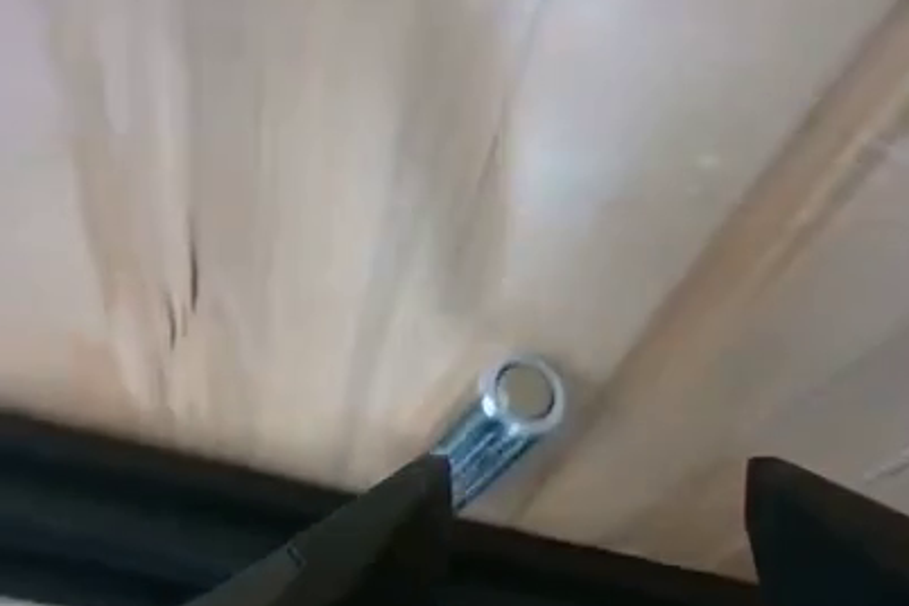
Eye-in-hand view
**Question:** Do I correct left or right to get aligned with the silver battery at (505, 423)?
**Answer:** left

